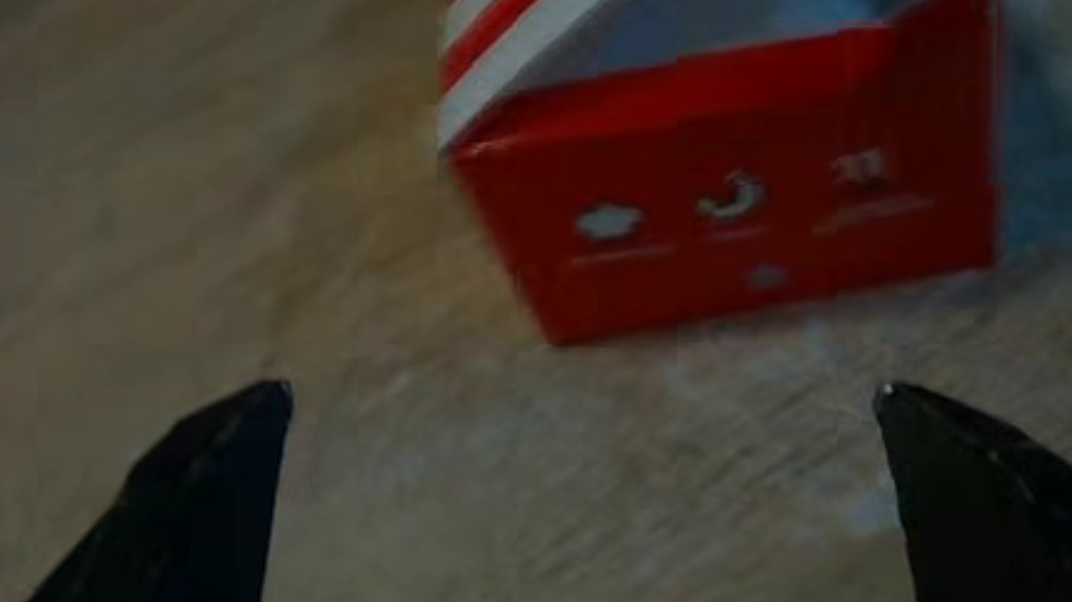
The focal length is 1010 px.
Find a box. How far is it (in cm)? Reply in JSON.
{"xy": [725, 11], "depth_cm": 19.0}
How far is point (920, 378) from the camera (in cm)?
21.8
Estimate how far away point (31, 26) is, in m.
0.483
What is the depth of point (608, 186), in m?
0.210
